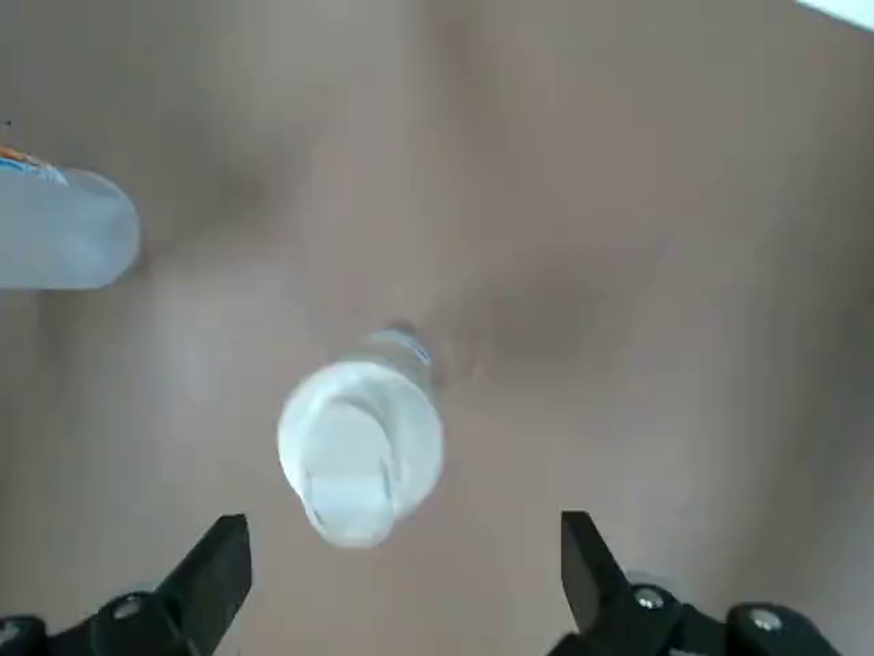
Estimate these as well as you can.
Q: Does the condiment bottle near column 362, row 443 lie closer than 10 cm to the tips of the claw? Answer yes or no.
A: yes
